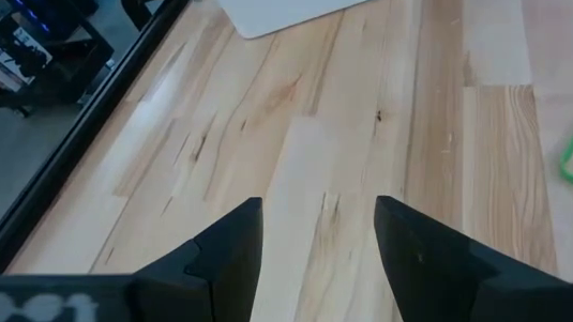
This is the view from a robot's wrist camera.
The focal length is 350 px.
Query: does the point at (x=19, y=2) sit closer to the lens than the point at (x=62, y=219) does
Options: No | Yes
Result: No
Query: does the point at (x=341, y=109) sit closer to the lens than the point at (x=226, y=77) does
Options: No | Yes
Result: Yes
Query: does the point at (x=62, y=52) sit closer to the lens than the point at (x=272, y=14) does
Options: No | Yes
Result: No
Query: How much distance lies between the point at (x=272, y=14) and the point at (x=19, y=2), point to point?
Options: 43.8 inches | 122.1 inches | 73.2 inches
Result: 122.1 inches
